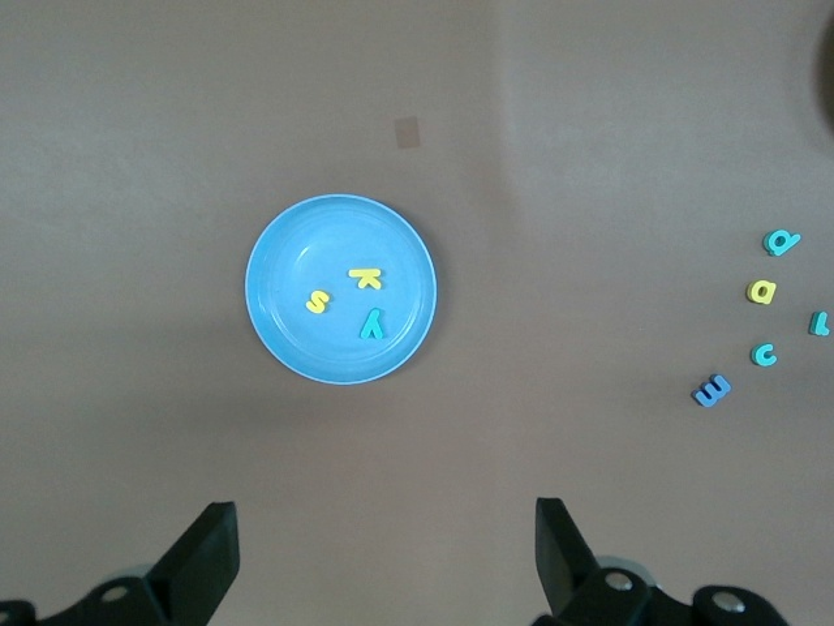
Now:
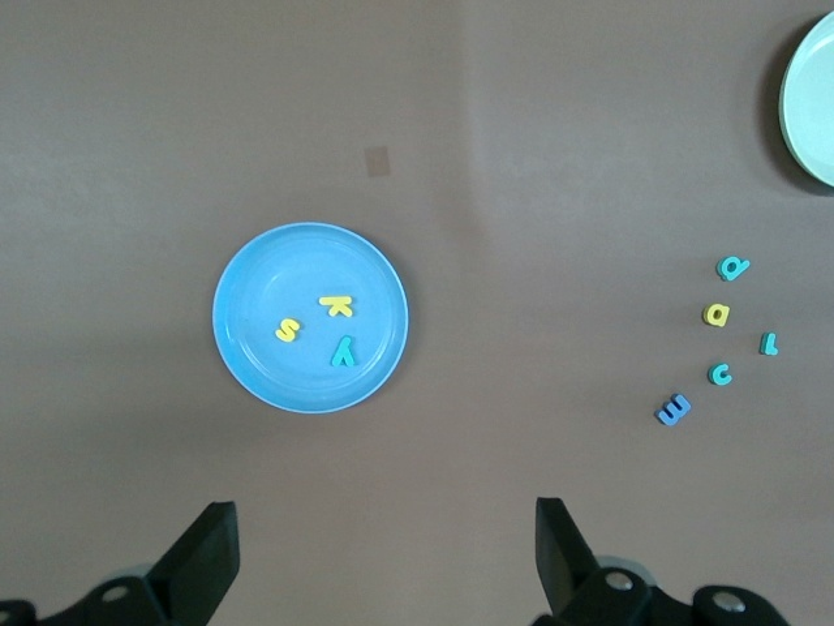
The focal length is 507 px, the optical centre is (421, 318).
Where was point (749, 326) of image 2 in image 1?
[798, 304]
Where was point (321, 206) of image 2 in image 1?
[351, 179]
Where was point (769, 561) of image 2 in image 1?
[814, 552]
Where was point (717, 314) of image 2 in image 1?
[762, 292]
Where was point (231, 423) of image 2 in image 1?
[263, 392]
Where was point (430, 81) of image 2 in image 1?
[461, 49]
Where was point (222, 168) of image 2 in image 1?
[254, 142]
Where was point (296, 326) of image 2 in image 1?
[326, 298]
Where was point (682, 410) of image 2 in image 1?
[721, 391]
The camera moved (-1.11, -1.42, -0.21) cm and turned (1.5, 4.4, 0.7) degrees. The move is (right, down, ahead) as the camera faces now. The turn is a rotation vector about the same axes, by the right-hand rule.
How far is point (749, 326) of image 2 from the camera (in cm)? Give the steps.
In image 1: (798, 304)
Lens distortion: small
With the camera's turn undone = (798, 304) rotated by (-1.5, -4.4, -0.7) degrees = (740, 314)
Parallax in y = 314 - 326 = -12 px
Pixels from centre = 314 - 318 = -4 px
Depth = (focal length × move down - pixels from centre × move ahead) / parallax = (507 × (-1.42) - (-4) × (-0.21)) / (-12) = (-719.94 - 0.84) / (-12) = -720.78 / (-12) = 60.1 cm
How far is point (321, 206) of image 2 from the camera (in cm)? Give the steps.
In image 1: (351, 179)
Lens distortion: small
With the camera's turn undone = (351, 179) rotated by (-1.5, -4.4, -0.7) degrees = (310, 192)
Parallax in y = 192 - 206 = -14 px
Pixels from centre = 192 - 318 = -126 px
Depth = (focal length × move down - pixels from centre × move ahead) / parallax = (507 × (-1.42) - (-126) × (-0.21)) / (-14) = (-719.94 - 26.46) / (-14) = -746.4 / (-14) = 53.3 cm
